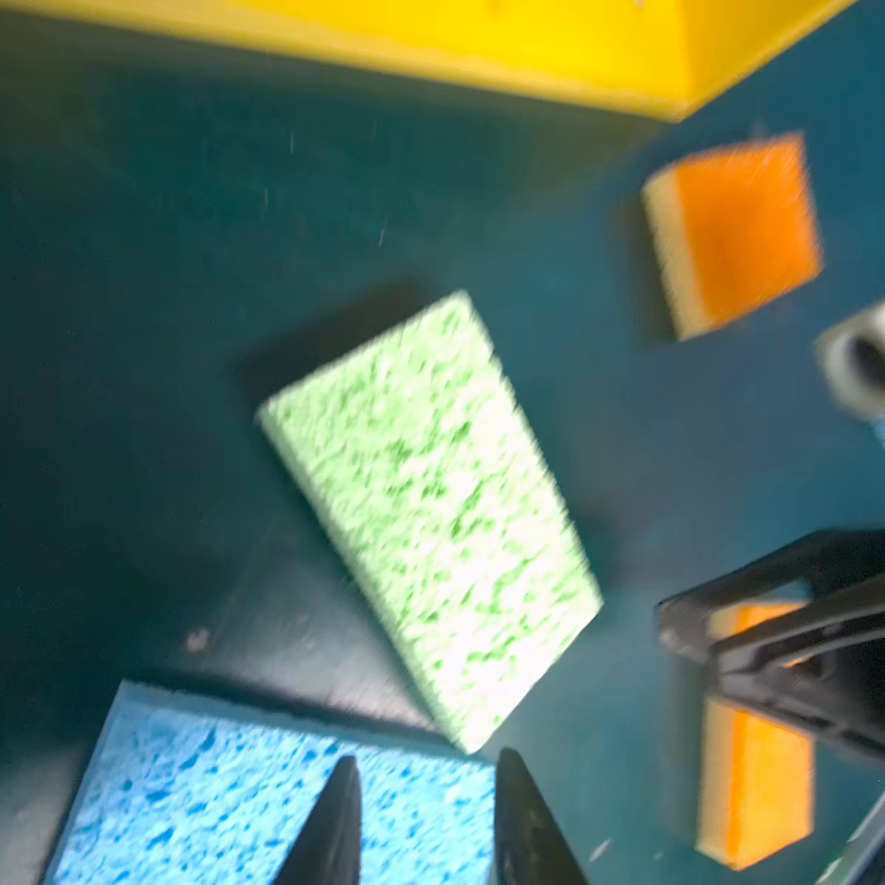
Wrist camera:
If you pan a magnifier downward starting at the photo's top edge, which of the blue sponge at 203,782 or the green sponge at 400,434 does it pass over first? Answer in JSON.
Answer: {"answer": "the green sponge"}
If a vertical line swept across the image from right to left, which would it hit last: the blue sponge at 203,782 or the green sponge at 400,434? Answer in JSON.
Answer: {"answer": "the blue sponge"}
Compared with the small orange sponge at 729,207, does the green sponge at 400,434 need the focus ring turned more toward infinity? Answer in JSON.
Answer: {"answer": "no"}
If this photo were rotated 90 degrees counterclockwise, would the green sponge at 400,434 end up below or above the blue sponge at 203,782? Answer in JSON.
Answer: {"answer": "above"}
